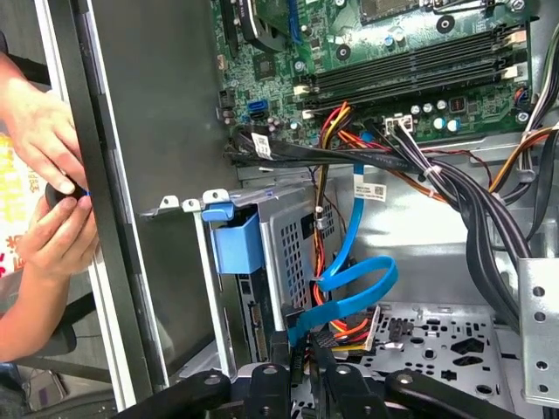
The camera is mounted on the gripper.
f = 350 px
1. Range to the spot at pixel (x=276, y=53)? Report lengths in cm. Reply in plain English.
It's roughly 30.5 centimetres from the lens.
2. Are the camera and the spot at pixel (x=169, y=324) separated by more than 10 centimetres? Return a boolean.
True
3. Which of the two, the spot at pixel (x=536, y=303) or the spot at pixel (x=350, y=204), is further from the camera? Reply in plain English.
The spot at pixel (x=350, y=204) is the more distant one.
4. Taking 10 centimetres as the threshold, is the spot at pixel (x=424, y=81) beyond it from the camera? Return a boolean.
True
